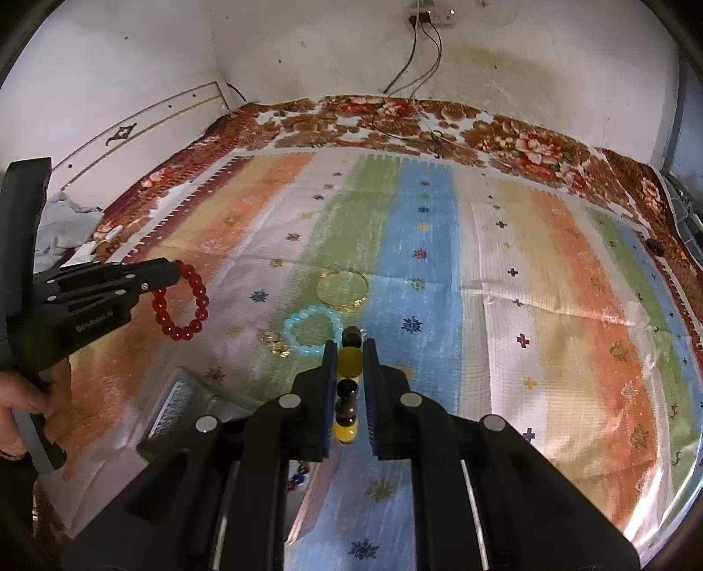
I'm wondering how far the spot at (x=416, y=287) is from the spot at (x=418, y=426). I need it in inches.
They're about 10.8 in apart.
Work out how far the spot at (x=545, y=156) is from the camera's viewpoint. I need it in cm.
Roughly 62.7 cm from the viewpoint.
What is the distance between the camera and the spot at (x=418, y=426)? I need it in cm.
Roughly 6.2 cm from the viewpoint.
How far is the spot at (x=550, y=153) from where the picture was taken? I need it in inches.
24.5 in or so.
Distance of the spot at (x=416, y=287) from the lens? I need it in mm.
Roughly 327 mm.
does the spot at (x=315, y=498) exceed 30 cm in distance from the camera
no
